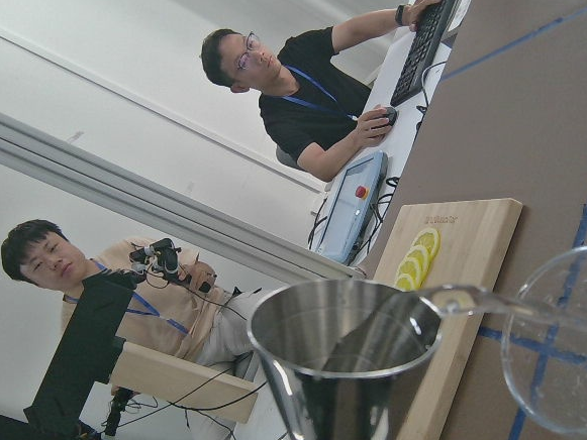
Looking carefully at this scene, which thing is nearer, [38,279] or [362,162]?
[362,162]

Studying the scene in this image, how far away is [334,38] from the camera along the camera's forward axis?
65.16 inches

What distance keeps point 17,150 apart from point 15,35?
2.214m

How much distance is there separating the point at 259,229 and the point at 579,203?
0.426 meters

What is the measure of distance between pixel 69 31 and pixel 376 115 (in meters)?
1.949

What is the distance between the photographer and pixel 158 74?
2.593 metres

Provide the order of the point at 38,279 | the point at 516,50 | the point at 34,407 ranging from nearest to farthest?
1. the point at 516,50
2. the point at 34,407
3. the point at 38,279

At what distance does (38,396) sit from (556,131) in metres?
1.281

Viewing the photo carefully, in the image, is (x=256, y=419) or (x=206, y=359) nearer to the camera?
(x=256, y=419)

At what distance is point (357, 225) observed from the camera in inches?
43.34

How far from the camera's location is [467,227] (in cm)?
53.8

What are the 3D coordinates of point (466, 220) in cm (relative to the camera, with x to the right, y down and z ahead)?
(20.2, 0.1, 54.6)

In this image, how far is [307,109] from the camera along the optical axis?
1666mm

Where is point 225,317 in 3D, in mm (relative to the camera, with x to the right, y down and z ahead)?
(-242, 349, 1684)

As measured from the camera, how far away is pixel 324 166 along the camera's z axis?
1.512 meters

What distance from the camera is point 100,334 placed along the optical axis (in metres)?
1.237

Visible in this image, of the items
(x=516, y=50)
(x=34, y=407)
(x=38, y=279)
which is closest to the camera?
(x=516, y=50)

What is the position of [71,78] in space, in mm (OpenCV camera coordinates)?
(-1148, -734, 2465)

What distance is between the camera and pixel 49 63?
8.003 ft

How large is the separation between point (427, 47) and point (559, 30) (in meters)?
0.670

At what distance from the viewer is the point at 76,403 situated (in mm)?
1223

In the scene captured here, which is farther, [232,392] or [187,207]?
[232,392]

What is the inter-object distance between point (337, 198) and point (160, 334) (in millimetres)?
873
